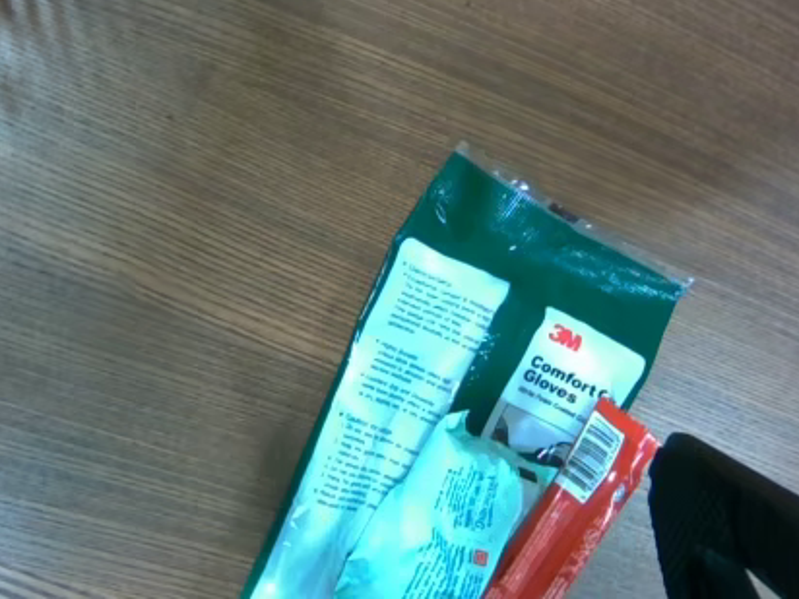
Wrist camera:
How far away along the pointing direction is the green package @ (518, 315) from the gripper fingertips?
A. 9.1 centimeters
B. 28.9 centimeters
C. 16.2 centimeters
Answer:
C
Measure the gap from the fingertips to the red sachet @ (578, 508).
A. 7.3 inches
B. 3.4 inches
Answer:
A
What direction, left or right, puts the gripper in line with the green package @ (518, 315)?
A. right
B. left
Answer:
A
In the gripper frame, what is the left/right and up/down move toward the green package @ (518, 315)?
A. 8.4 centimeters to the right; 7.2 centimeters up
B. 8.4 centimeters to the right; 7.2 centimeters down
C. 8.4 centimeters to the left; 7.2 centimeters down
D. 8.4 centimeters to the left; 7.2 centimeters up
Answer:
B
